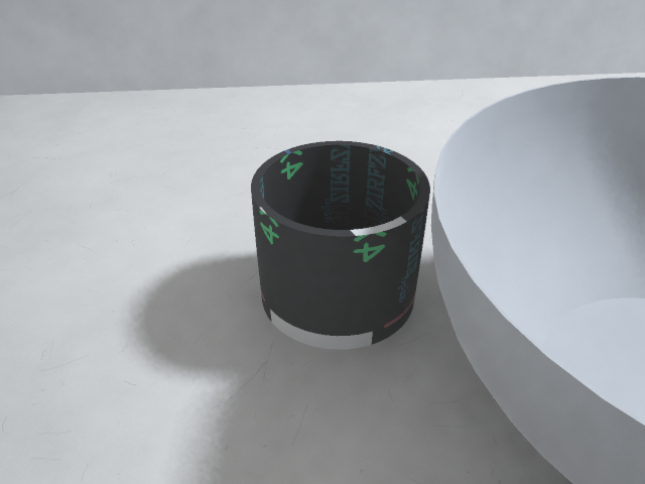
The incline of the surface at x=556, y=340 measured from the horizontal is 0°.
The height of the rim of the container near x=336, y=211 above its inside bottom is 6 centimetres.
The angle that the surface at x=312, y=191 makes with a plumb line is 0°.
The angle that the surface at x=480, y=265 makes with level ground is 52°.
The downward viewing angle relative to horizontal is 37°.
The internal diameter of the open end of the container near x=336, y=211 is 7 centimetres.
